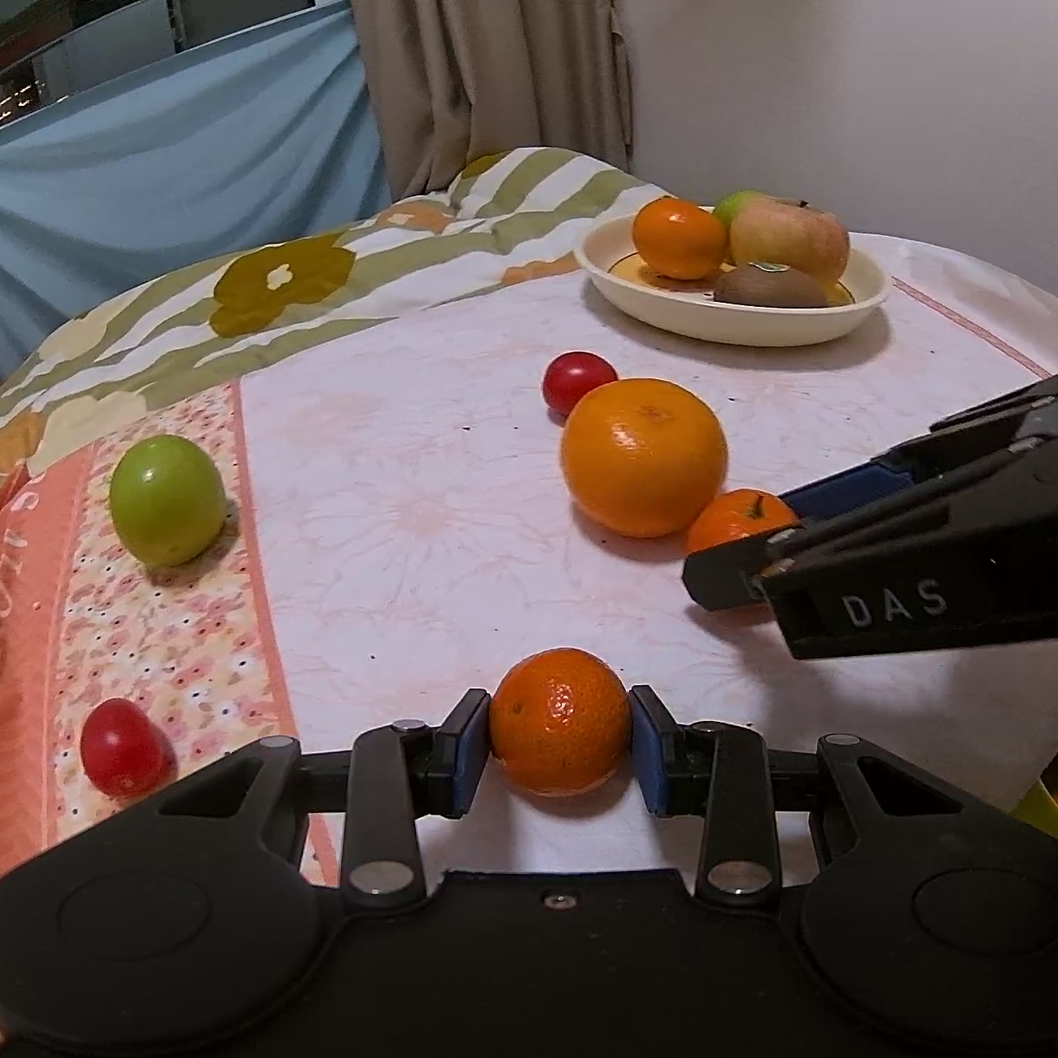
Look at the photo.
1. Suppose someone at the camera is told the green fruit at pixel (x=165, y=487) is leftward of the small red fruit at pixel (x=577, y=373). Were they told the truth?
Yes
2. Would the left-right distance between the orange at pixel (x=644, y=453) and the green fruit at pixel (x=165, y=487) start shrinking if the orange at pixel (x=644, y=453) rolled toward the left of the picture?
Yes
